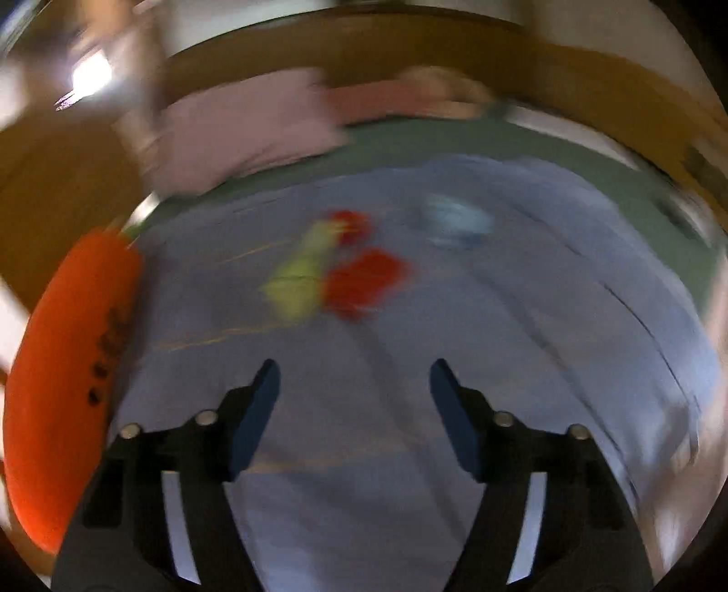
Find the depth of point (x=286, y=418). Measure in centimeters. 23
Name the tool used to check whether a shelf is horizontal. A spirit level
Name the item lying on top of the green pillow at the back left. Nothing is clearly on it, and that pillow is pink, not green.
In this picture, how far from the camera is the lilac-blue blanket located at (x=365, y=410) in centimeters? 22
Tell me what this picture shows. A black two-fingered gripper faces a bluish-grey cloth with a few small red, yellow-green and pale blue items on it, with a pink pillow behind and a large orange object at the left.
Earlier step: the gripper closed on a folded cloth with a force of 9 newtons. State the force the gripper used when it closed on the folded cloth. 9 newtons
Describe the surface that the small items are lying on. They are lying on a bluish-grey cloth spread over what looks like a bed.
